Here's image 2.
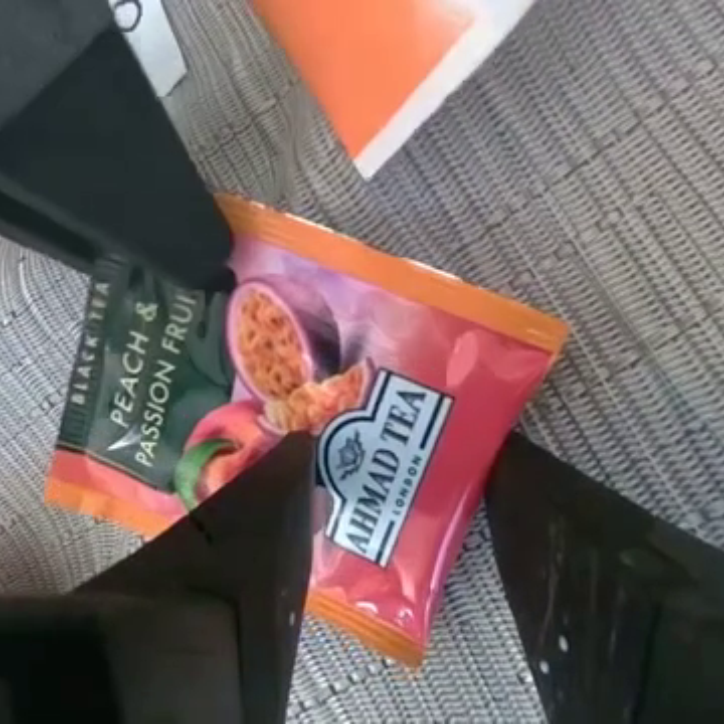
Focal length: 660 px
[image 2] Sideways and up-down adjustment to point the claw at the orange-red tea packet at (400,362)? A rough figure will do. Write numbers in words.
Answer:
zero centimetres left, then two centimetres up
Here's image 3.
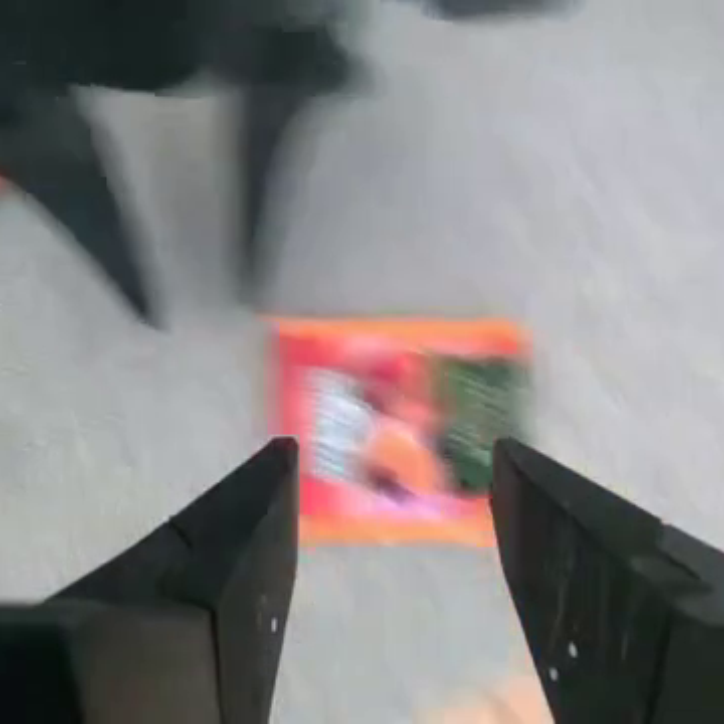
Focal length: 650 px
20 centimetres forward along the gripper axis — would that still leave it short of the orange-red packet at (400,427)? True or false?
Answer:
false
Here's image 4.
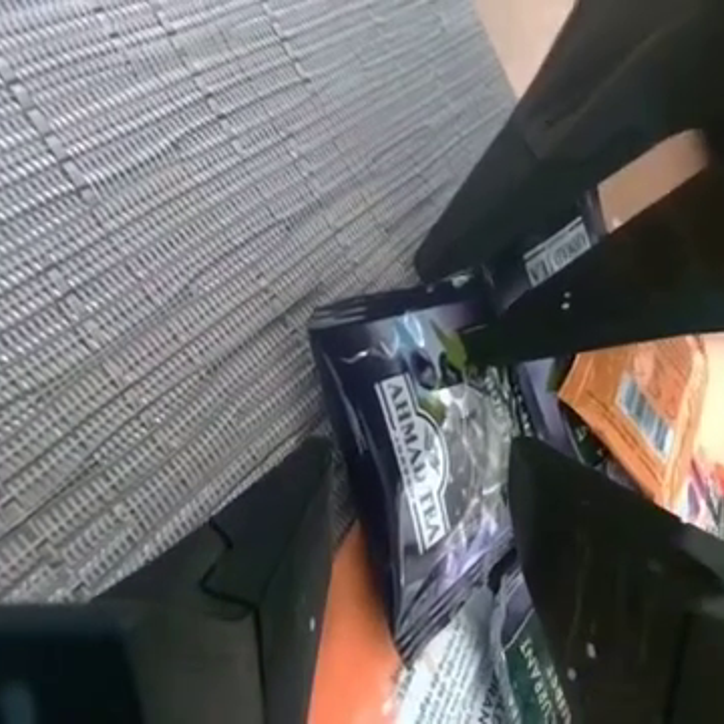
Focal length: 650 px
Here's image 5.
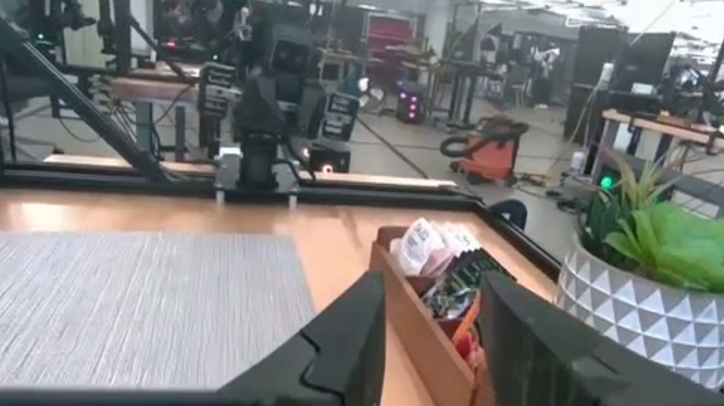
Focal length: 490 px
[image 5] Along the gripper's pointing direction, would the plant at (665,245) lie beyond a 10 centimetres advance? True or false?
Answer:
true
